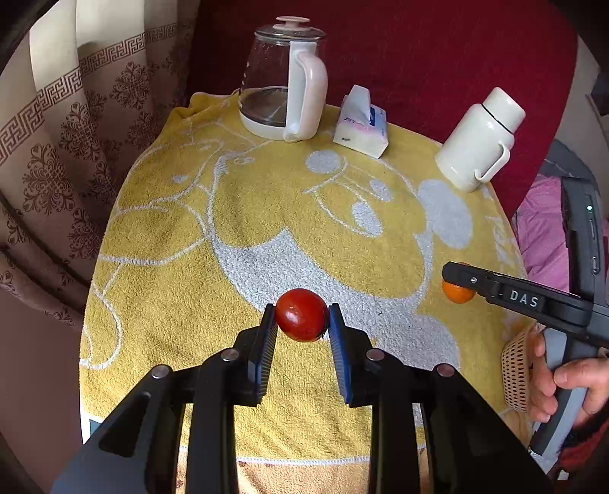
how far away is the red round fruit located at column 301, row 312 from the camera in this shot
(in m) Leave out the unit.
0.110
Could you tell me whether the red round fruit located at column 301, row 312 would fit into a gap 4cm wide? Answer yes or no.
yes
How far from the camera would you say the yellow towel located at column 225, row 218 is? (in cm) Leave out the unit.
27.0
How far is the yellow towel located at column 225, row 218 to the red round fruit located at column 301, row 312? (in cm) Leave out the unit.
19.7
